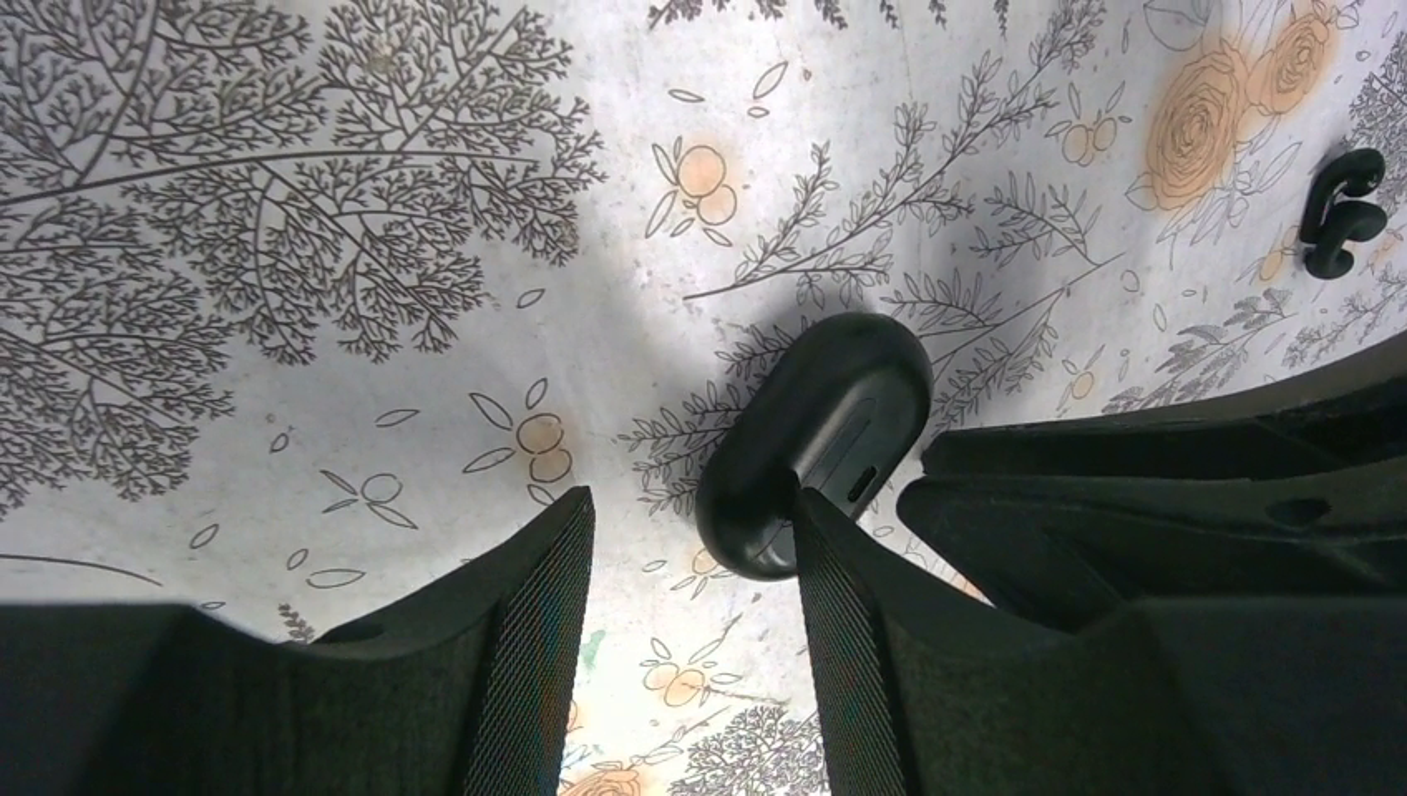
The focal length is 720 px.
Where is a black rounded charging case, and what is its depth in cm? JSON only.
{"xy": [822, 415], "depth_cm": 15.1}
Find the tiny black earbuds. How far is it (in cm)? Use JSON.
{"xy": [1339, 216], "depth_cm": 23.3}
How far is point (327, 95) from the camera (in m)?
0.107
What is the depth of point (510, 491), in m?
0.147
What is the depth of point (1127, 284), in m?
0.212
